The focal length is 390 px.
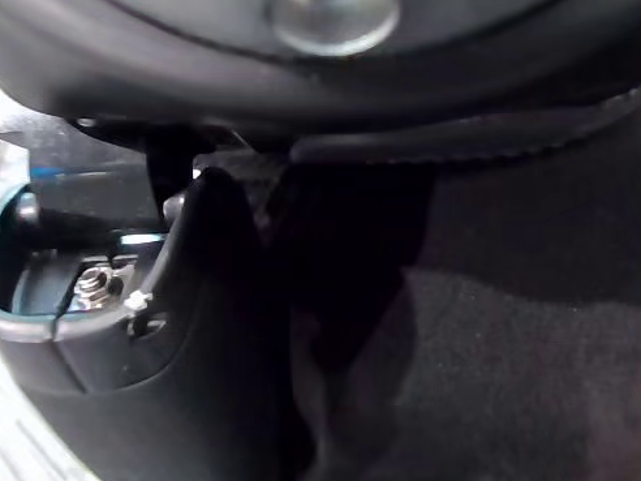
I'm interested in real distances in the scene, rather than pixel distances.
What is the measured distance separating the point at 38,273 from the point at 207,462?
4.5 centimetres

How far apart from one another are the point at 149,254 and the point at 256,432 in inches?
1.70

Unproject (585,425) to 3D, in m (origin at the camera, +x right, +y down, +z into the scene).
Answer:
(0.056, 0.039, 0.087)

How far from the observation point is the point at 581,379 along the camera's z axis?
0.292 ft

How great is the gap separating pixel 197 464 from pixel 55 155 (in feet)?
0.196

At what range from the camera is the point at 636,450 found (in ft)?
0.276

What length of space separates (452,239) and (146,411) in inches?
3.12

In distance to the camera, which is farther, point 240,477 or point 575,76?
point 240,477

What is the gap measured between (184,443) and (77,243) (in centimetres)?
3.9

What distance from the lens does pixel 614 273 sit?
9.3 centimetres

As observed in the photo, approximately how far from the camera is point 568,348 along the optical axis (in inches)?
3.59

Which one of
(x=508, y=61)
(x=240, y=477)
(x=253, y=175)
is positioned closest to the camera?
(x=508, y=61)

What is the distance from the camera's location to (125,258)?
62mm

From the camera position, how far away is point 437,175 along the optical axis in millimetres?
109

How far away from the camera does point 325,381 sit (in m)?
0.102

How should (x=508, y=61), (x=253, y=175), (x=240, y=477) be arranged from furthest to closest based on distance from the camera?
(x=253, y=175)
(x=240, y=477)
(x=508, y=61)

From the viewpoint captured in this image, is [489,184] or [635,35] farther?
[489,184]

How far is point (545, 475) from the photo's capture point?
0.088 meters

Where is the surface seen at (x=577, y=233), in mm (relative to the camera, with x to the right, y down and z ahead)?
(61, -2, 96)

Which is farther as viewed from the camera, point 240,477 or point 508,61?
point 240,477

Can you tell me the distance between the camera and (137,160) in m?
0.061

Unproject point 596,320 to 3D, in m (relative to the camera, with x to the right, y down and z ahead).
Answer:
(0.061, 0.018, 0.091)

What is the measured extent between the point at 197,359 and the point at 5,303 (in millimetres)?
31
